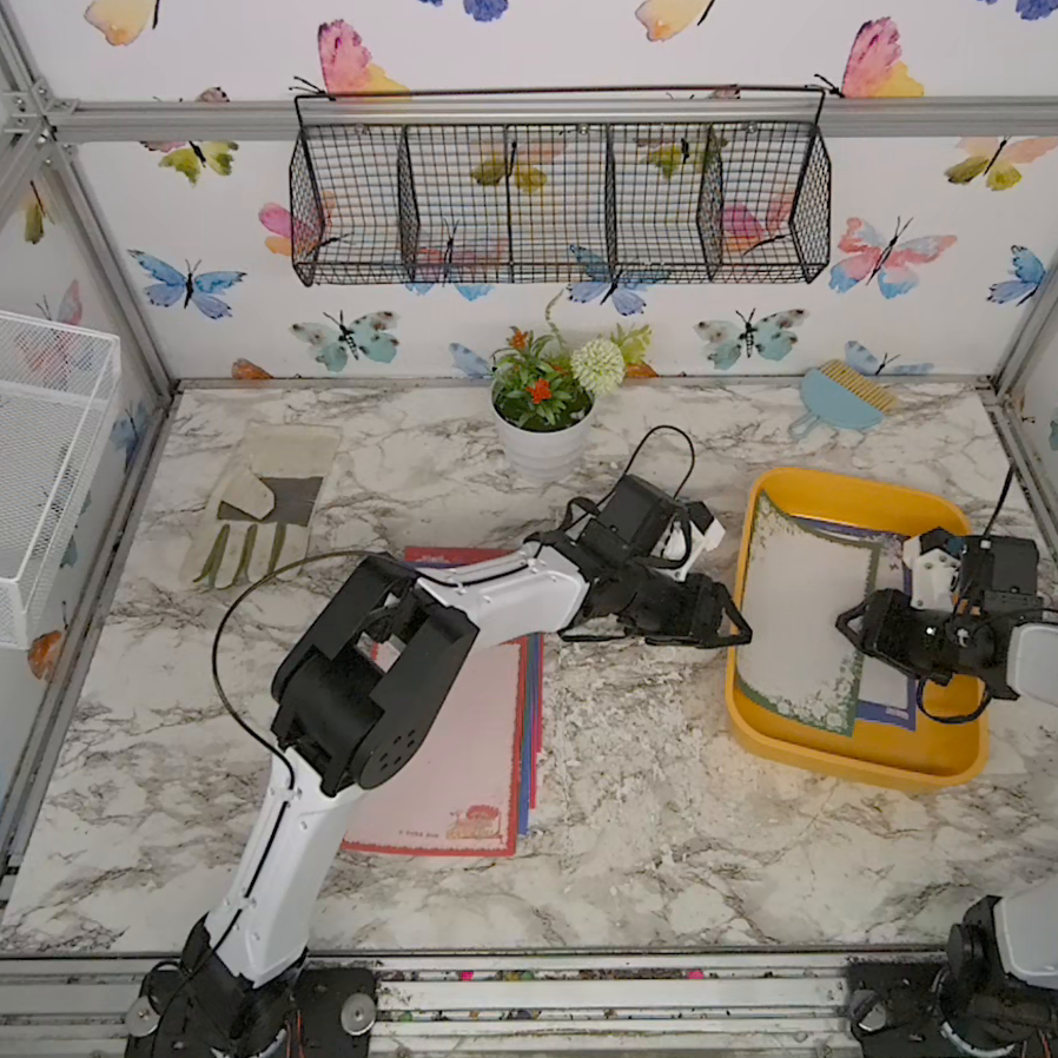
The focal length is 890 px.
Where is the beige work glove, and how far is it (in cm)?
(253, 526), 107.3 cm
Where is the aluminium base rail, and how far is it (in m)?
(31, 1012), 0.764 m
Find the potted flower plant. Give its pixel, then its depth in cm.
(544, 390), 101.7 cm
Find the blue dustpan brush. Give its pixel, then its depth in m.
(835, 398), 1.218 m
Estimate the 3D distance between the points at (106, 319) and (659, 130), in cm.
72.2
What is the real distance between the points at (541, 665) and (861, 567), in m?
0.387
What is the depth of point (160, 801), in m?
0.875
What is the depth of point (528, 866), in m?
0.838
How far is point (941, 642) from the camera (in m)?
0.828
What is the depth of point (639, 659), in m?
0.969
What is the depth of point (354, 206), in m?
1.018
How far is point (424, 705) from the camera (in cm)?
56.7
